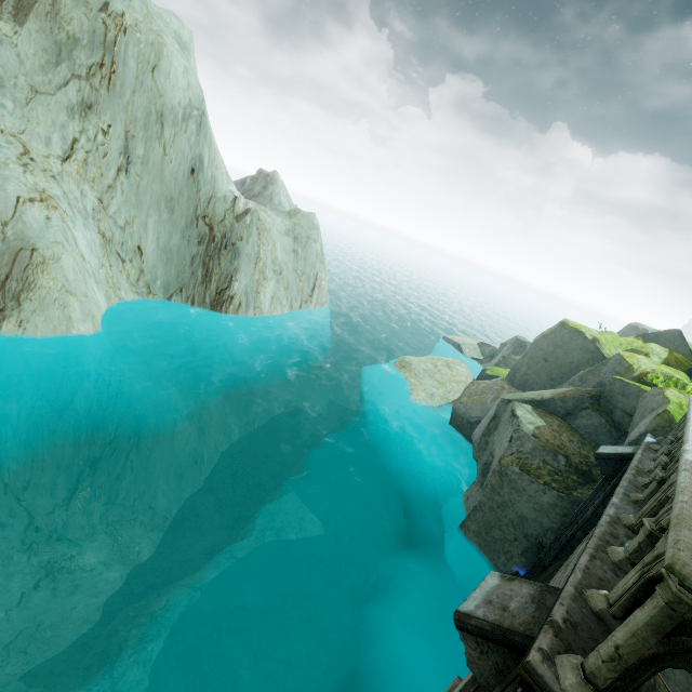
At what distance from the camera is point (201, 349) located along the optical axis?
19906 millimetres

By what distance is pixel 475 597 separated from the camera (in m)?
3.59

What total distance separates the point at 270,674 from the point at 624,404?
43.2 feet

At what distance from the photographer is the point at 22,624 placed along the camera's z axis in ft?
36.9

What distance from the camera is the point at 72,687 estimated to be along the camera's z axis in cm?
853

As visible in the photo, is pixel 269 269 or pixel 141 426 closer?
pixel 141 426

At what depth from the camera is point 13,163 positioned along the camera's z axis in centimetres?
1300

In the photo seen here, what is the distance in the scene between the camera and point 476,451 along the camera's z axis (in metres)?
13.4

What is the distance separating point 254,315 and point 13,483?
13206 millimetres

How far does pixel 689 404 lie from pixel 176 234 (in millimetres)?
21353

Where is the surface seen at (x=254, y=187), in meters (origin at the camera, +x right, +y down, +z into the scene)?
(-9.01, -15.62, 34.12)

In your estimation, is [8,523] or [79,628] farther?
[8,523]

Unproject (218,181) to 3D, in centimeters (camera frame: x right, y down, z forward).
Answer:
(-723, -938, 1969)

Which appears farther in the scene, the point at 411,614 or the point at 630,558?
the point at 411,614

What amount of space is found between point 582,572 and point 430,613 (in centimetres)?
910

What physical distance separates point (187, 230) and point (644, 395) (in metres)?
21.2

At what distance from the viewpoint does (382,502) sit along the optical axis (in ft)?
54.7

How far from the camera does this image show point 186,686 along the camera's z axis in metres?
8.67

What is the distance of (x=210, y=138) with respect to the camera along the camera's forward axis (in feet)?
61.6

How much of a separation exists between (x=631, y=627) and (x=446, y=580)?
38.1 feet

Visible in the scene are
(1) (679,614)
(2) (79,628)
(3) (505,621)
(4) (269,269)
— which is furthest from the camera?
(4) (269,269)

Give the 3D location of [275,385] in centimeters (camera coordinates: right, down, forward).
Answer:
(-493, 275, 2409)

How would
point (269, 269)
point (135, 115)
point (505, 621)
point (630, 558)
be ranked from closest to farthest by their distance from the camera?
point (505, 621)
point (630, 558)
point (135, 115)
point (269, 269)
